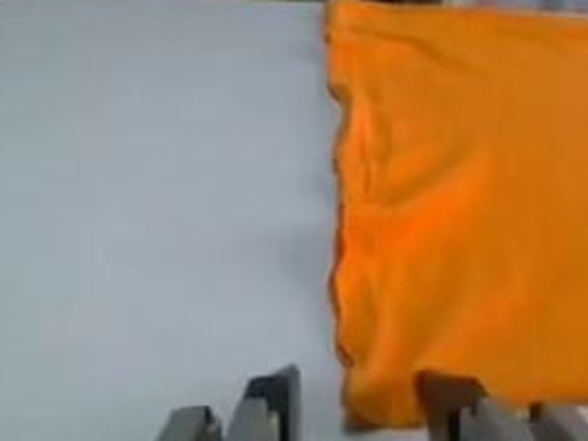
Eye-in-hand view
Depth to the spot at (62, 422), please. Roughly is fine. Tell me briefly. It's 22 cm away.
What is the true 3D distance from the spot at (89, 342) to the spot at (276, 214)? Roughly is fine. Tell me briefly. It comes to 11 cm.
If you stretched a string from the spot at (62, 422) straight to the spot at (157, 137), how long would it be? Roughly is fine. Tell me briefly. The distance is about 20 cm.
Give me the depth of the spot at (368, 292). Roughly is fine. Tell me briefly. 27 cm from the camera.
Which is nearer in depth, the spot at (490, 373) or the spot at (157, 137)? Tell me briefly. The spot at (490, 373).
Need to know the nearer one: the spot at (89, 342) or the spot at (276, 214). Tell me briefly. The spot at (89, 342) is nearer.
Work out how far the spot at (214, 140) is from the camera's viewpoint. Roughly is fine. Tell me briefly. 39 cm.
